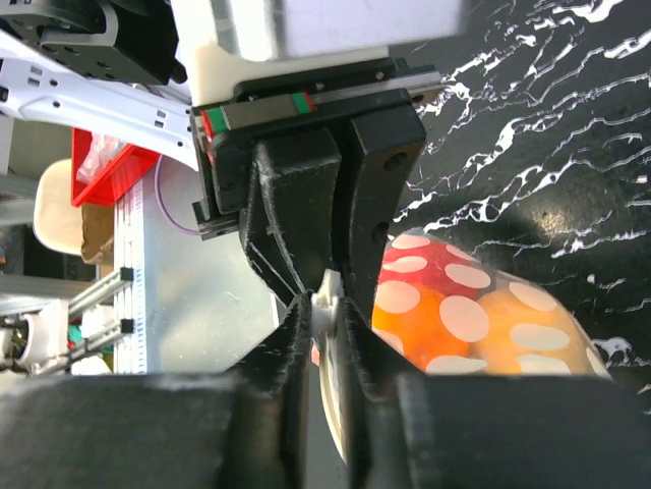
distance from camera to the surface at 332,445:
456mm
far object the surface at 50,259 vs the surface at 59,399:
the surface at 50,259
the surface at 522,466 or the surface at 317,92 farther away:
the surface at 317,92
farther item, the surface at 582,296 vs the surface at 466,141:
the surface at 466,141
distance from the surface at 50,259 to the surface at 522,466:
2999mm
direct distance the surface at 466,141–the surface at 582,296:
192mm
